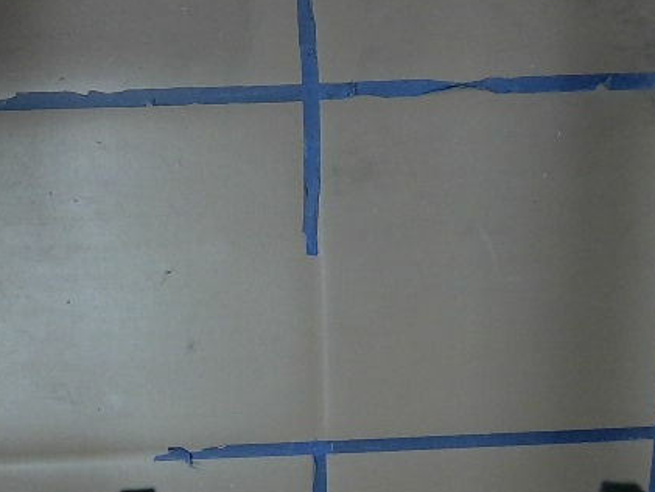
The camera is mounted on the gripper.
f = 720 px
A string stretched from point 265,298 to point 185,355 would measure 66 millimeters.
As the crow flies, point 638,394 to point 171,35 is 387 millimeters.
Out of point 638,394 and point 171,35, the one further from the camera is point 638,394.
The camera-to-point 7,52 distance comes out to 422 millimeters.
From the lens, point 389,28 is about 427 millimeters away.
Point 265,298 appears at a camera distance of 469 millimeters.
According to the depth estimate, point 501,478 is 513 millimeters from the camera.
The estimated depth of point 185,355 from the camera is 478 millimeters.
